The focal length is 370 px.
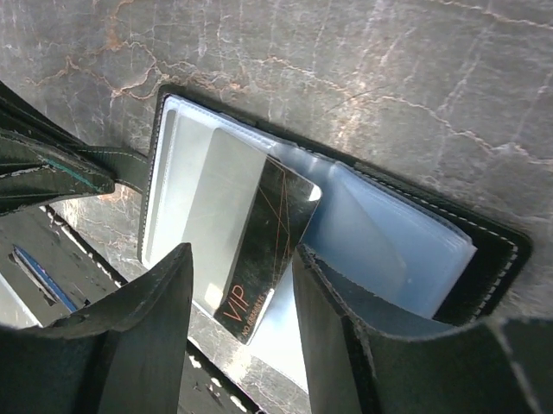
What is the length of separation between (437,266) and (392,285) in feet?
0.053

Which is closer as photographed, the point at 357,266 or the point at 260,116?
the point at 357,266

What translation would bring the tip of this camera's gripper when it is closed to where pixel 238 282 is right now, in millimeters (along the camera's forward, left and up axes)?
(13, 3, -16)

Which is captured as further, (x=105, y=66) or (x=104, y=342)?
(x=105, y=66)

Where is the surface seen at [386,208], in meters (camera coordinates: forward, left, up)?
(0.124, -0.035, 0.000)

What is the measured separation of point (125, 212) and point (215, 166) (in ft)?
0.300

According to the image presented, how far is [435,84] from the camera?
118 mm

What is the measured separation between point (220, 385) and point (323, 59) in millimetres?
174

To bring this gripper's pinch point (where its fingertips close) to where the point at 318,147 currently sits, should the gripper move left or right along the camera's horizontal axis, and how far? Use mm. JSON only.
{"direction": "right", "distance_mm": 29}

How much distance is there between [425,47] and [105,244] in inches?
8.31

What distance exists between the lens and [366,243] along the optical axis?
0.129 meters

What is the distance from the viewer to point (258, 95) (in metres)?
0.152

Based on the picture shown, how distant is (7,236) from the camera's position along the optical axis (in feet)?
1.036

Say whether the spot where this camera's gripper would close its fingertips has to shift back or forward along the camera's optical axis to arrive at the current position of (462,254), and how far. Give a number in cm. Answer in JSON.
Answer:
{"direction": "back", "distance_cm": 3.3}

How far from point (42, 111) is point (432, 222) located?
254 mm

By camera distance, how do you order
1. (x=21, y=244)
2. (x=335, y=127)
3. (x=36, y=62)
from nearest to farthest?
(x=335, y=127)
(x=36, y=62)
(x=21, y=244)

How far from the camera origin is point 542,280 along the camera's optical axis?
0.379 feet

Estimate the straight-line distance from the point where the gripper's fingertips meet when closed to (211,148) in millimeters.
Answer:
45

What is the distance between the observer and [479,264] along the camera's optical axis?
12.1 centimetres

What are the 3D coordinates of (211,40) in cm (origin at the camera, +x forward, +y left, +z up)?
(15.9, 2.8, 7.2)

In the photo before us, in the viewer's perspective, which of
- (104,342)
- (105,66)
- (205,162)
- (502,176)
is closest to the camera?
(104,342)

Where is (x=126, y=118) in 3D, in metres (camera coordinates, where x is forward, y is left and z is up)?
(0.199, 0.082, 0.049)

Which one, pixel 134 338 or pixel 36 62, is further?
pixel 36 62

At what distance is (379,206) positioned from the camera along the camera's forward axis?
12.5cm

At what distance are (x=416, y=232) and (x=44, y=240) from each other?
281mm

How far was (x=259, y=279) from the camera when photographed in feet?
0.509

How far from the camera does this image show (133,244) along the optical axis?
0.220 metres
